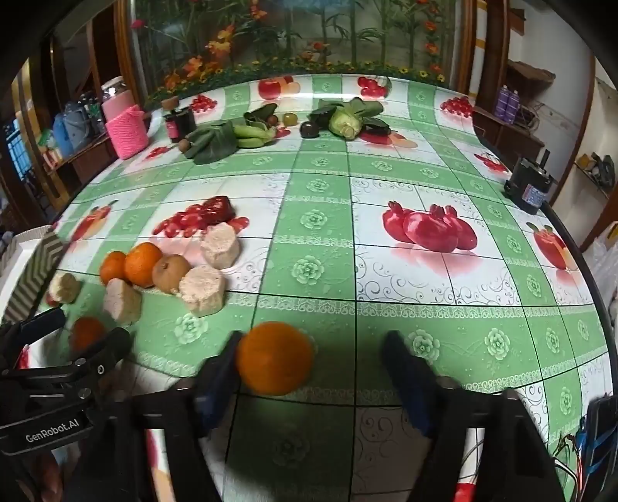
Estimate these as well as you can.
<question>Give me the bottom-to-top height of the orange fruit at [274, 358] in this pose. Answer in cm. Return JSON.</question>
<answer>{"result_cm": 3.1}</answer>
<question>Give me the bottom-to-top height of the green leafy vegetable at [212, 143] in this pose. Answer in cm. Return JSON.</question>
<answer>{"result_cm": 3.8}</answer>
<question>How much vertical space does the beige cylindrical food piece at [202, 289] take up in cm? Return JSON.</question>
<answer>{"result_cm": 1.7}</answer>
